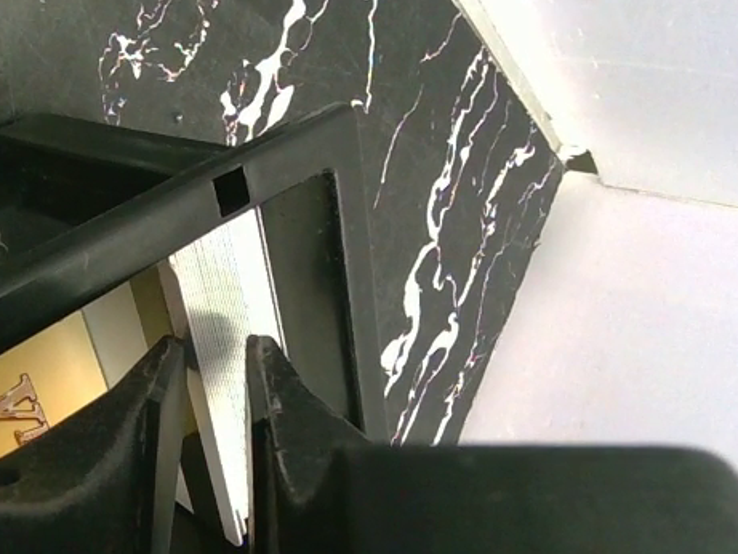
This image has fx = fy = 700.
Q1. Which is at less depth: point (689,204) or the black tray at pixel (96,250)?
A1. The black tray at pixel (96,250).

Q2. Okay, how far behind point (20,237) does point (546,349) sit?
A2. 32.8 cm.

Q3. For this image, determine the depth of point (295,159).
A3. 12.5 cm.

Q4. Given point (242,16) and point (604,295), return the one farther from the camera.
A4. Point (604,295).

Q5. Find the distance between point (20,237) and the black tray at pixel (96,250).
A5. 3.8 cm.

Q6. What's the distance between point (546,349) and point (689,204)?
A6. 11.9 cm.

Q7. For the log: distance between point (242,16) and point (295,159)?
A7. 10.0 cm.

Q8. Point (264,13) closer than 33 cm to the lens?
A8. Yep.

